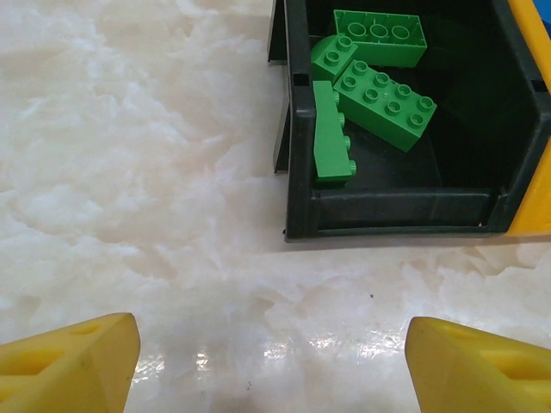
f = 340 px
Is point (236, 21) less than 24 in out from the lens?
yes
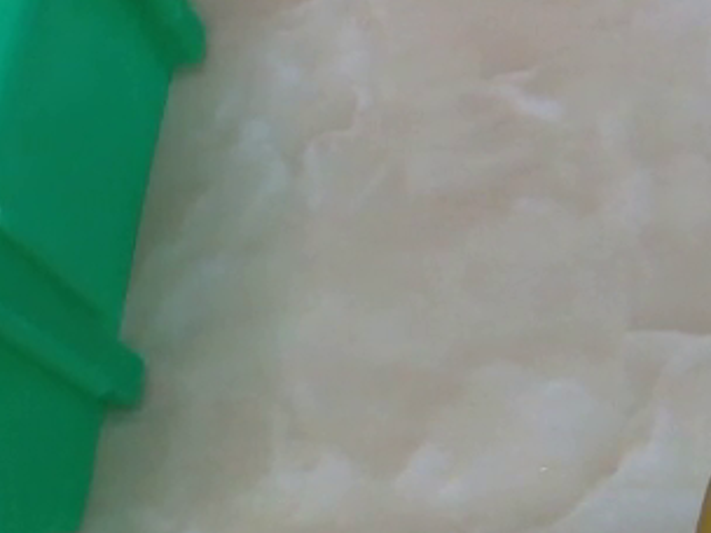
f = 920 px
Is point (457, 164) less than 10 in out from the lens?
yes
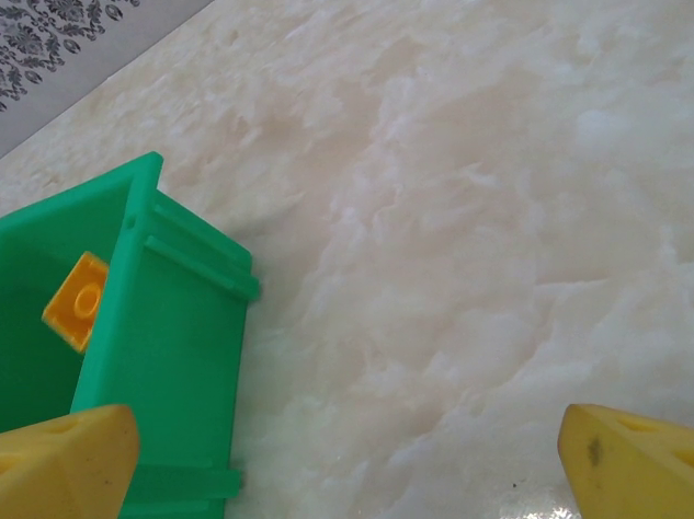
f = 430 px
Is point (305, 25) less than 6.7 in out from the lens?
no
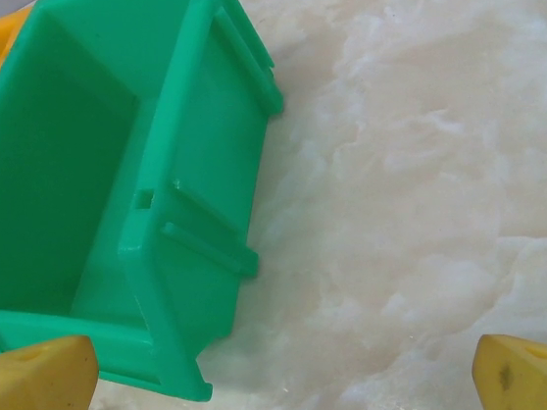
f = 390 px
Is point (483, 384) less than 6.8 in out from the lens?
yes
